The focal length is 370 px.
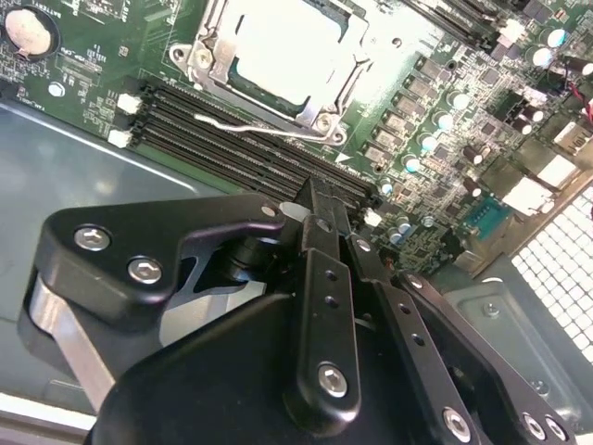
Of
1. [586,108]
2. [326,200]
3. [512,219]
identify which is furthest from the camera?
[512,219]

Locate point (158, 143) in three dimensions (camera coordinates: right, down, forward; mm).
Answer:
(-76, -44, 206)

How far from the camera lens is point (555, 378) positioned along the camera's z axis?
15.6cm

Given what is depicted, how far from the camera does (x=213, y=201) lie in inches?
3.95

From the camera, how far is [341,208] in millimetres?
145

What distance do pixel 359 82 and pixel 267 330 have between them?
152 millimetres

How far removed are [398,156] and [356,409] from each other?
177mm

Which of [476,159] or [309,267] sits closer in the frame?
[309,267]

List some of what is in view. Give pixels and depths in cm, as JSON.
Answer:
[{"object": "cpu cover", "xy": [215, 42], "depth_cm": 17.6}]

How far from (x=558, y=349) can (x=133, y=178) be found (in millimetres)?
229

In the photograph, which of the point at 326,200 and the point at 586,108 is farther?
the point at 586,108

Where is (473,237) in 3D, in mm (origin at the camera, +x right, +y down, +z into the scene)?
(117, 11, 240)

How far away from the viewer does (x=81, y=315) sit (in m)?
0.066

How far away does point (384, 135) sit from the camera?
202 mm

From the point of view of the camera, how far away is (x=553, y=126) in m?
0.198

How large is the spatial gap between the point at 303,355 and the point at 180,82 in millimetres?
171

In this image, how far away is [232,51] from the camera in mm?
177

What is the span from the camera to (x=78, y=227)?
7.0 centimetres
